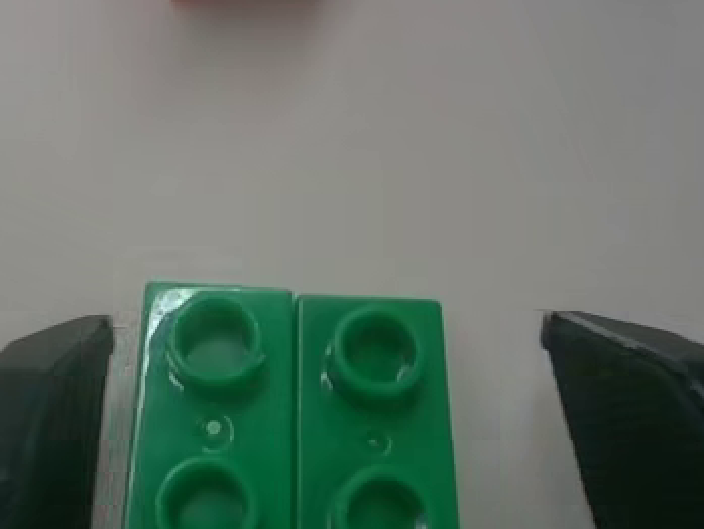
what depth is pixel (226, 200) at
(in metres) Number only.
0.129
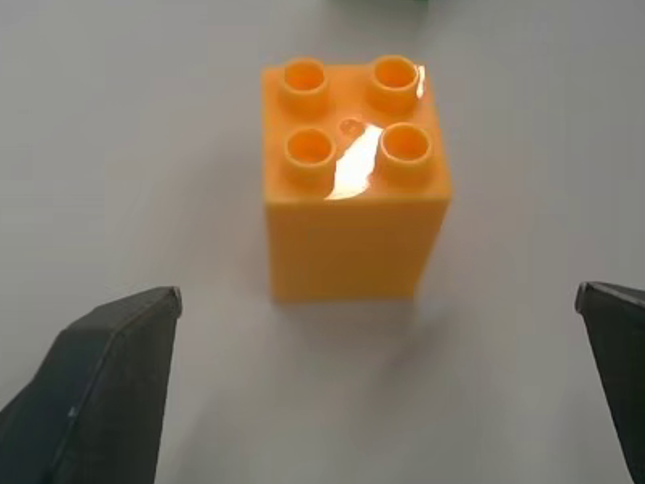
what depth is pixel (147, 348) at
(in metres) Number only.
0.084
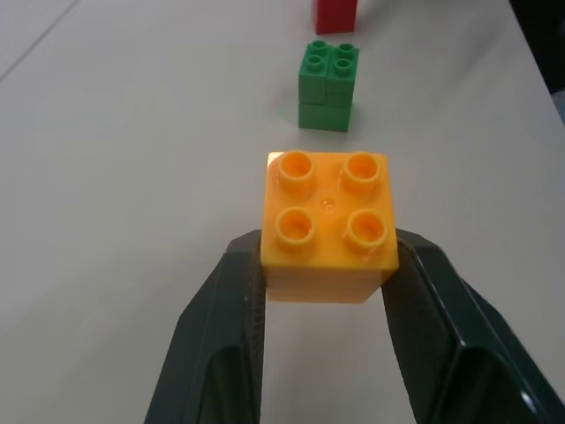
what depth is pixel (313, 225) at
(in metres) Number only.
0.077
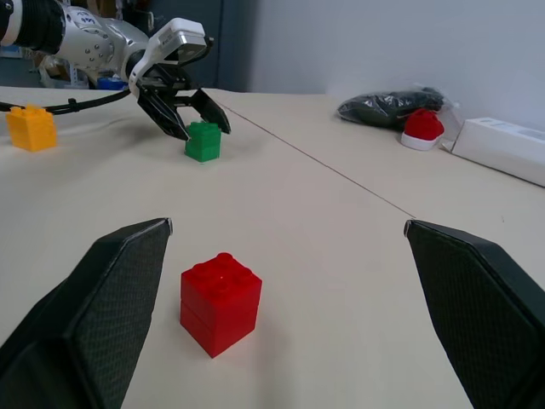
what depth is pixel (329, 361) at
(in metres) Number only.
0.180
